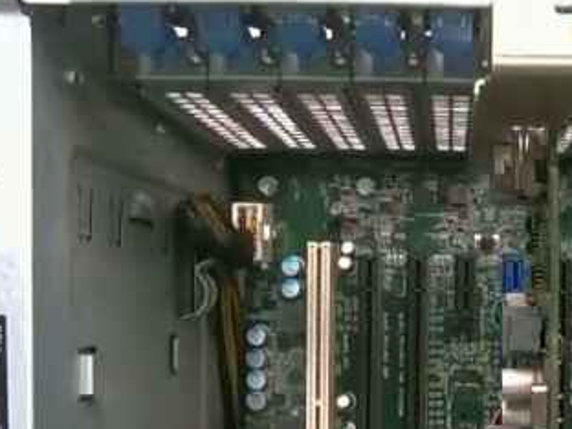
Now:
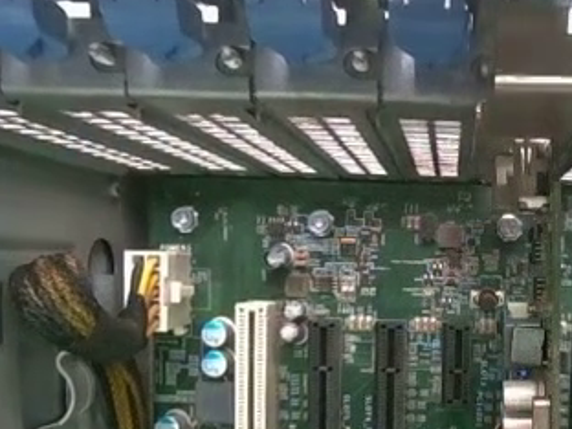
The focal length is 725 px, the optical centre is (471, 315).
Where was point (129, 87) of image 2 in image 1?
[281, 75]
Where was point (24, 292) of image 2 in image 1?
[187, 215]
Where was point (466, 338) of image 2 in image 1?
[472, 267]
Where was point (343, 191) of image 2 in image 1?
[381, 164]
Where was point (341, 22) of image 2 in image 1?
[403, 37]
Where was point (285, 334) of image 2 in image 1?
[342, 264]
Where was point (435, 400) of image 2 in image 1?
[450, 315]
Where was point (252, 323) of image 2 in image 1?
[319, 256]
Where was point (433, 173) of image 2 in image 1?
[448, 148]
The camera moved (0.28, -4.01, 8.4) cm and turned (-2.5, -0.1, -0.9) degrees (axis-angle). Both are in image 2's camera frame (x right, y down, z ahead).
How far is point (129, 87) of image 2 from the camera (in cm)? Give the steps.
Same point in image 1: (281, 75)
Lens distortion: small
Corrected for the turn = (281, 75) rotated by (2.5, 0.1, 0.9) degrees = (283, 36)
Disparity in x = 283 − 129 = 154 px
Pixels from centre = 283 − 471 = -188 px
Depth = (focal length × move right − pixels from centre × move ahead) ÷ disparity = (725 × 0.28 − (-188) × 8.4) ÷ 154 = (203 − (-1579.2)) ÷ 154 = 1782.2 ÷ 154 = 11.6 cm
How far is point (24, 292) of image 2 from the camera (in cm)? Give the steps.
Same point in image 1: (187, 215)
Lens distortion: small
Corrected for the turn = (187, 215) rotated by (2.5, 0.1, 0.9) degrees = (188, 178)
Disparity in x = 188 − 24 = 164 px
Pixels from centre = 188 − 471 = -283 px
Depth = (focal length × move right − pixels from centre × move ahead) ÷ disparity = (725 × 0.28 − (-283) × 8.4) ÷ 164 = (203 − (-2377.2)) ÷ 164 = 2580.2 ÷ 164 = 15.7 cm
